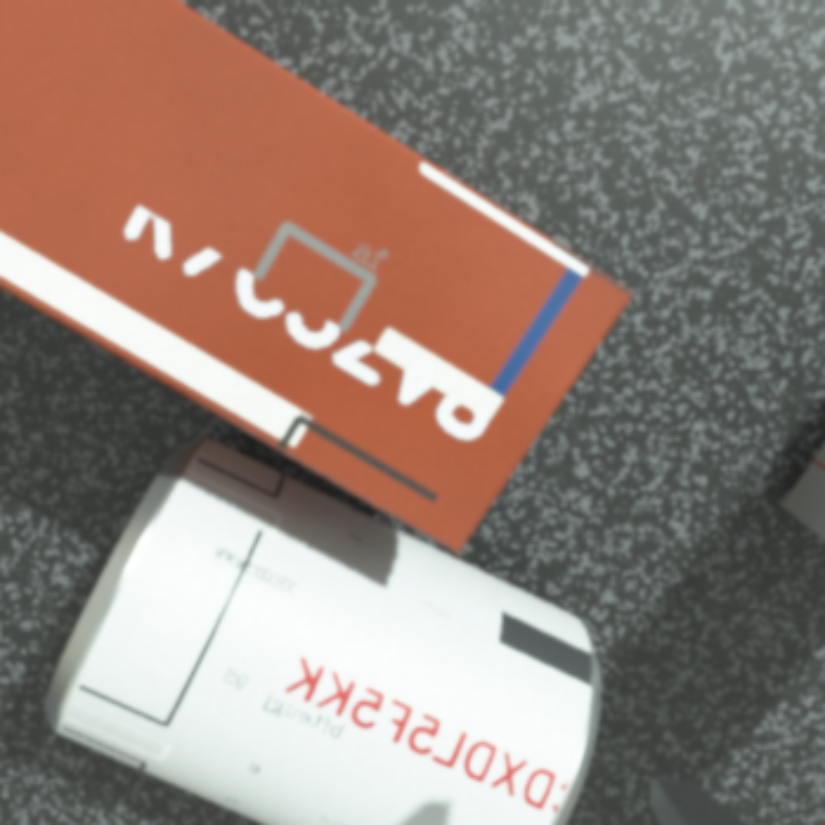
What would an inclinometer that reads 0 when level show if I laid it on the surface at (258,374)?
0 degrees

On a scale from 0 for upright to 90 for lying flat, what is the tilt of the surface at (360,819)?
74 degrees

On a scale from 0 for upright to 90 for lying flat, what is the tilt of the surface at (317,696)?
73 degrees

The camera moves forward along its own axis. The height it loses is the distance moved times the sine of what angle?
77 degrees

